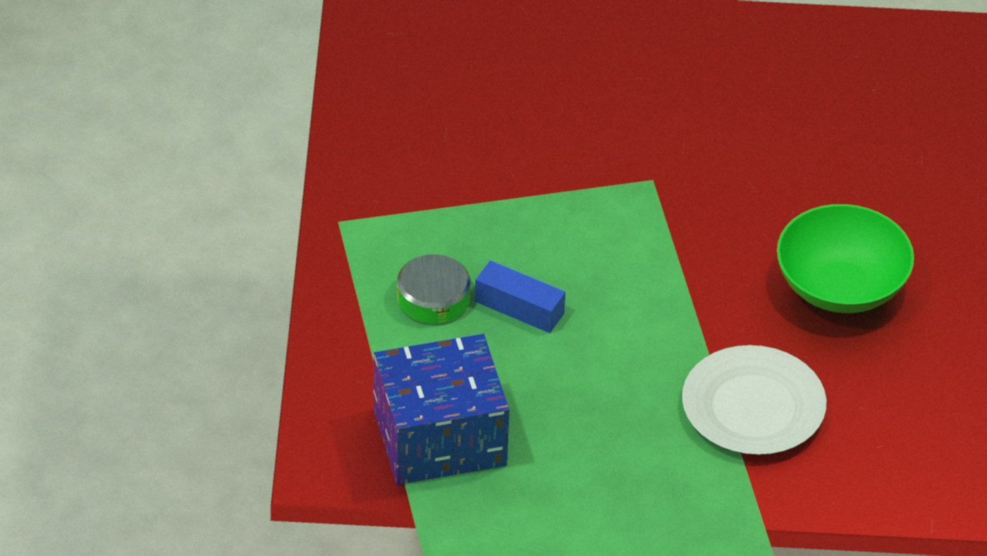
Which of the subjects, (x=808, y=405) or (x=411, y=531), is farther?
(x=411, y=531)

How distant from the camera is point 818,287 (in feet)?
17.082

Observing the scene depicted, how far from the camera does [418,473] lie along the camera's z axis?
4.983 m

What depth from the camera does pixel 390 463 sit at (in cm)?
501.0

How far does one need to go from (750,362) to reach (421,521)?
0.441 metres

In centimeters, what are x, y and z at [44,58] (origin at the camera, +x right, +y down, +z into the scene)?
(-65.2, -31.9, 648.7)

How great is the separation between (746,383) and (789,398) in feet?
0.171

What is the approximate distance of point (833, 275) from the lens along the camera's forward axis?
5220 millimetres

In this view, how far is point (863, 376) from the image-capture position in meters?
5.120

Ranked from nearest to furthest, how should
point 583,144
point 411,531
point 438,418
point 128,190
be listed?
point 438,418, point 583,144, point 411,531, point 128,190

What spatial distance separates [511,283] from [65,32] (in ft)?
5.117

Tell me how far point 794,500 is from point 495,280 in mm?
444

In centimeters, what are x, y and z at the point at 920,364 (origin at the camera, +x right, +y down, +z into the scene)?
(49.0, 9.9, 513.4)

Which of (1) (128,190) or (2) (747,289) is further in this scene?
(1) (128,190)

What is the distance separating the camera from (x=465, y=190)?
5304 millimetres

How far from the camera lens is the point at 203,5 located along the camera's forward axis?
6.571 meters

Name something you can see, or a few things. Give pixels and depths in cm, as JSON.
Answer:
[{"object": "plate", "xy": [753, 399], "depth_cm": 508.5}, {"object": "bowl", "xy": [844, 257], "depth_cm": 523.9}]

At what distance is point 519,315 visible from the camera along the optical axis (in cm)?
515.8
